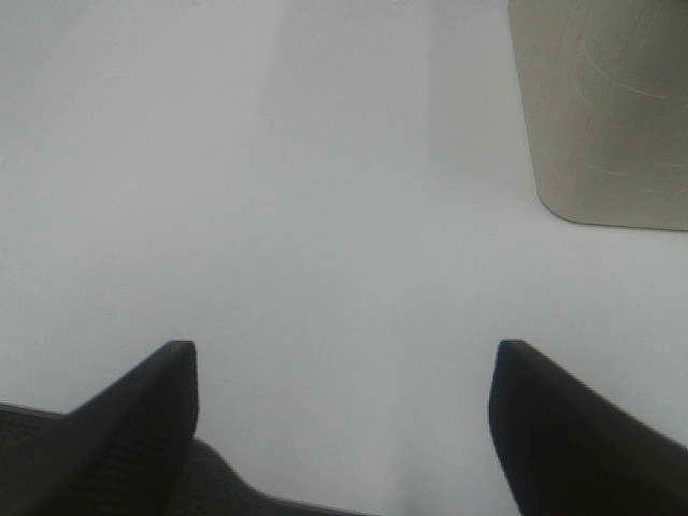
Operator: please estimate depth for the surface at (315,346)
I need it in mm. Roughly is fine. Reply in plain English.
Robot: Roughly 348 millimeters.
Operator: Next, the distance between the beige box at pixel (602,109) and the surface at (517,254). I need it in mm. Roughly is fine. Reply in plain English. (Use 'not visible' if it's out of view.)
Robot: Looks like 112 millimeters.
Operator: Tell me how far it is between the surface at (495,238) and the surface at (477,253). I need it in mm. Roughly is fine. Reply in plain English.
Robot: Approximately 20 millimeters.
